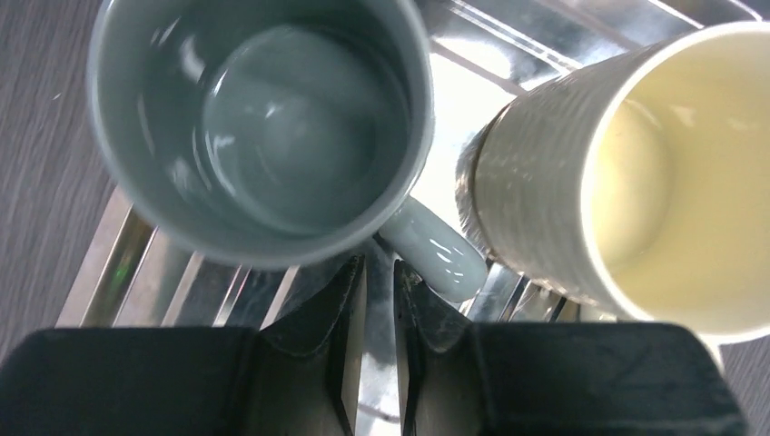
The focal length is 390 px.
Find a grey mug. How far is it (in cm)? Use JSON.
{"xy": [261, 97], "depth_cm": 15.5}
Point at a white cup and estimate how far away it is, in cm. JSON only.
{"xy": [621, 179], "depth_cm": 17.1}
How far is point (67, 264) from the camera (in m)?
0.19
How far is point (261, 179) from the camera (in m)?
0.16
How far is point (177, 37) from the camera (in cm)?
12.1
